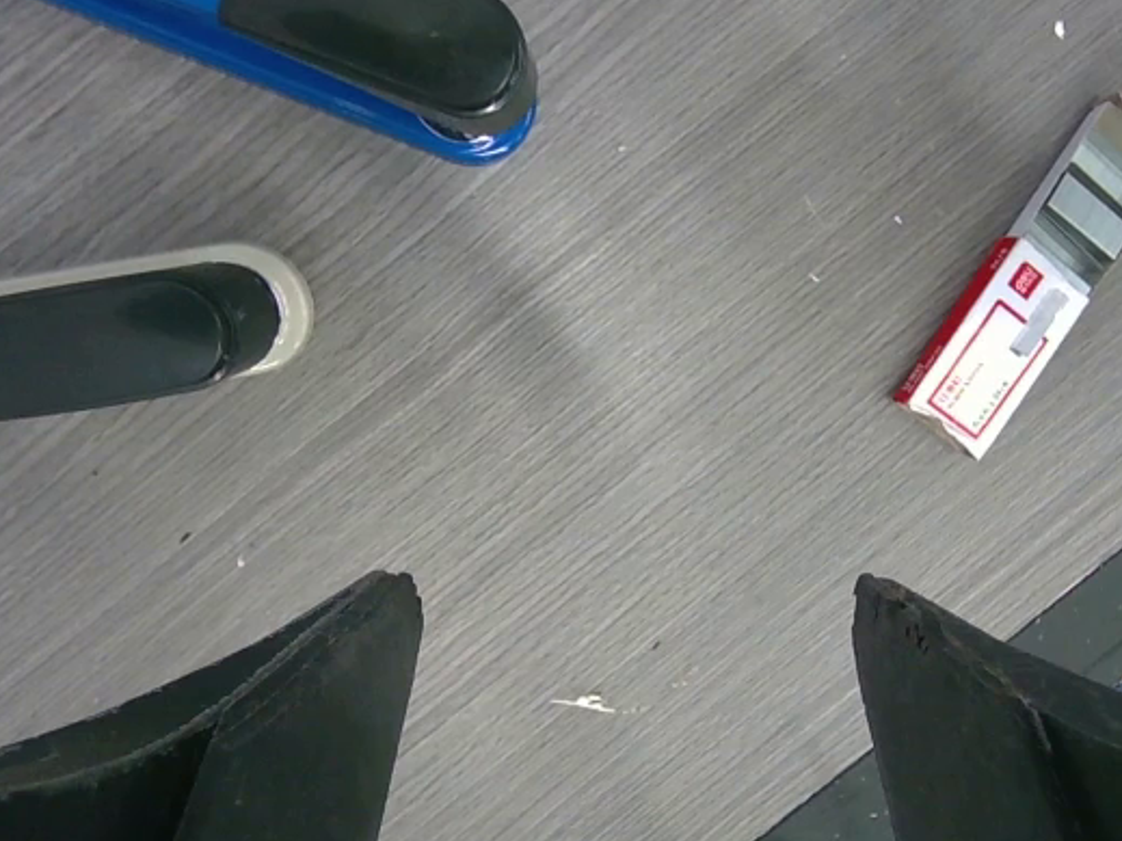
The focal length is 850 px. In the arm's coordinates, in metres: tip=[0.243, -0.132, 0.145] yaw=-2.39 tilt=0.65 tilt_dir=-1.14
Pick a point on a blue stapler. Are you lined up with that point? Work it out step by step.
Blue stapler: pixel (401, 48)
Going straight down, the gripper lands at: (539, 434)
Gap right in the image ≈ -0.034 m
Gap up in the image ≈ 0.098 m
Image right, in the arm's axes = (cos(yaw), sin(yaw)) = (cos(-2.39), sin(-2.39)) = (-0.731, -0.683)
Image up, in the arm's axes = (-sin(yaw), cos(yaw)) = (0.683, -0.731)
Move = gap right × image right + gap up × image up = -0.034 × (-0.731, -0.683) + 0.098 × (0.683, -0.731) = (0.092, -0.048) m
New position = tip + move = (0.243, -0.132) + (0.092, -0.048) = (0.335, -0.180) m
Distance to move = √(0.092² + (-0.048)²) = 0.104 m
Lined up (within 0.02 m)? 0.104 ≥ 0.02, so no
